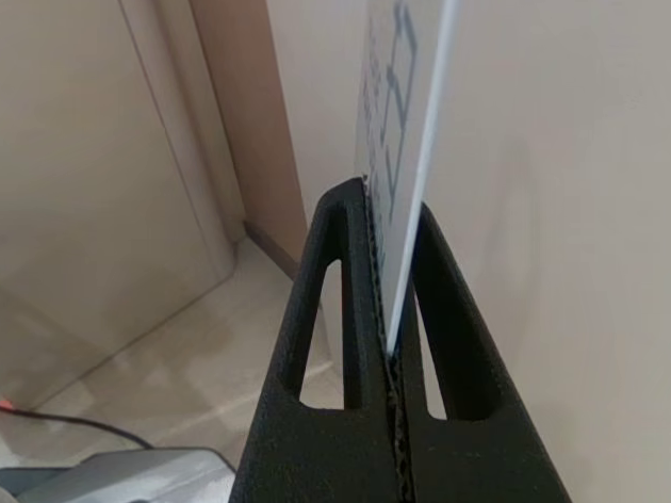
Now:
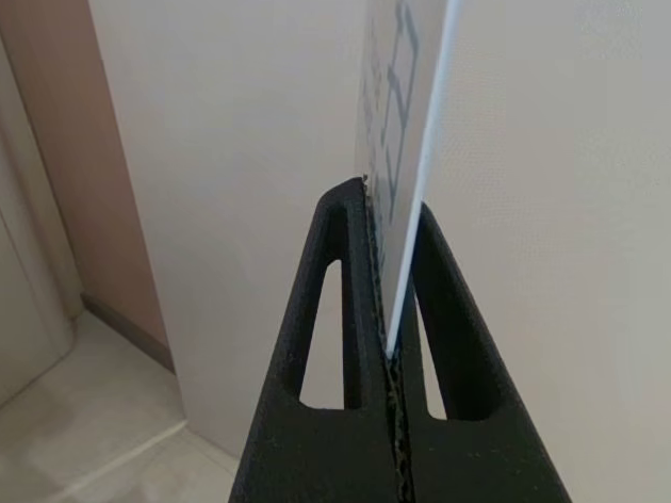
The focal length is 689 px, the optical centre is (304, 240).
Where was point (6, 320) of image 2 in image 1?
[172, 243]
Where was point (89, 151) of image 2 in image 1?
[257, 87]
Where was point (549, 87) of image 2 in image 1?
out of view
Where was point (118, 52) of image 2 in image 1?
[284, 2]
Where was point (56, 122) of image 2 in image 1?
[227, 54]
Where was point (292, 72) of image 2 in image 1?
[468, 45]
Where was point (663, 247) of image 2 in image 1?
out of view
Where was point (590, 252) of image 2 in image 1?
out of view
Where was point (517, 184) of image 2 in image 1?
out of view
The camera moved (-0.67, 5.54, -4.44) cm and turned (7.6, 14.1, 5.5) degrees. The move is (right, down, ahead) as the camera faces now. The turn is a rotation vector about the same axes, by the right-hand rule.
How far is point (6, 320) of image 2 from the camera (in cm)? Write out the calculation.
Same point in image 1: (172, 243)
Lens distortion: small
With the camera's turn undone = (172, 243) rotated by (-7.6, -14.1, -5.5) degrees = (-13, 362)
Parallax in y = 362 - 320 = 42 px
Pixels from centre = 362 - 240 = 122 px
Depth = (focal length * move down - pixels from centre * move ahead) / parallax = (689 * 5.54 - 122 * (-4.44)) / 42 = (3817.06 - (-541.68)) / 42 = 4358.74 / 42 = 103.8 cm
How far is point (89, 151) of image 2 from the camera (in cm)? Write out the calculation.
Same point in image 1: (257, 87)
Lens distortion: small
With the camera's turn undone = (257, 87) rotated by (-7.6, -14.1, -5.5) degrees = (72, 189)
Parallax in y = 189 - 151 = 38 px
Pixels from centre = 189 - 240 = -51 px
Depth = (focal length * move down - pixels from centre * move ahead) / parallax = (689 * 5.54 - (-51) * (-4.44)) / 38 = (3817.06 - 226.44) / 38 = 3590.62 / 38 = 94.5 cm
